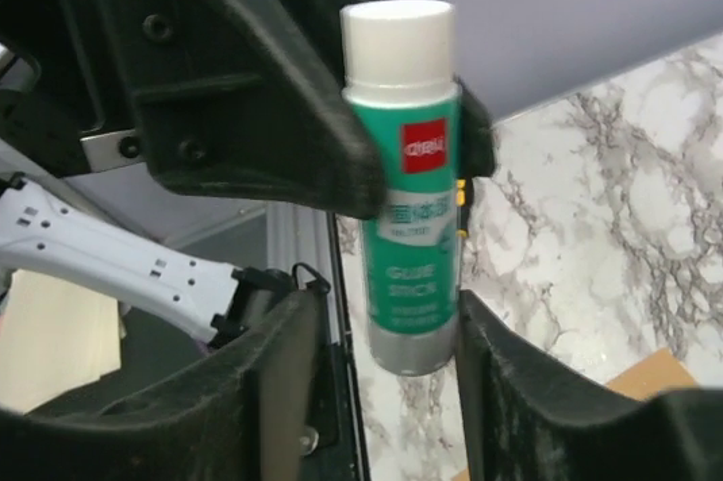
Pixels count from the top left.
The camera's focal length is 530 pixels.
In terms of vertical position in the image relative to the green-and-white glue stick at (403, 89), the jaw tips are further down.
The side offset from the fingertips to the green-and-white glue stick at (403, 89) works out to 0.5 centimeters right.
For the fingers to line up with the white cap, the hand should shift 0.5 centimeters right.
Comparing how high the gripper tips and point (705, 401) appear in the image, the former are higher.
